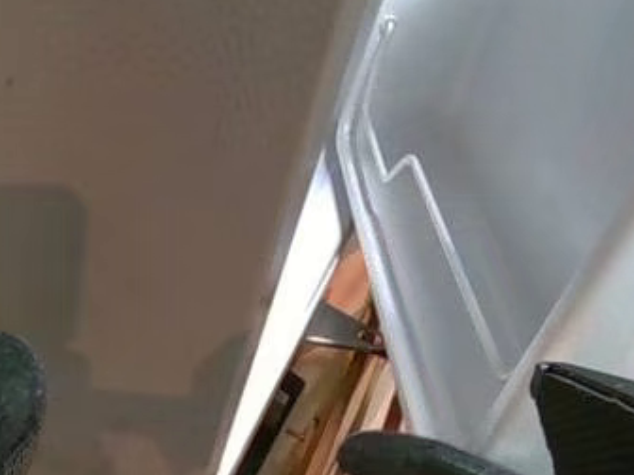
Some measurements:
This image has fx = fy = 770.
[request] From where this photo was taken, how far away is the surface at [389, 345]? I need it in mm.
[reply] 301 mm.
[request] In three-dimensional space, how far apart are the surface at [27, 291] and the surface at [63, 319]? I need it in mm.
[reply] 13 mm.
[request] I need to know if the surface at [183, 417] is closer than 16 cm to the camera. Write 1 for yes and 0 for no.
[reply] 0
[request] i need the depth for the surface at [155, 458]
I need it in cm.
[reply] 22.4 cm.
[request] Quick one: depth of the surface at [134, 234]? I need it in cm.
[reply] 18.6 cm.
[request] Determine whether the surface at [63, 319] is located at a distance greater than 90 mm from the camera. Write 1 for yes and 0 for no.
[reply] 1
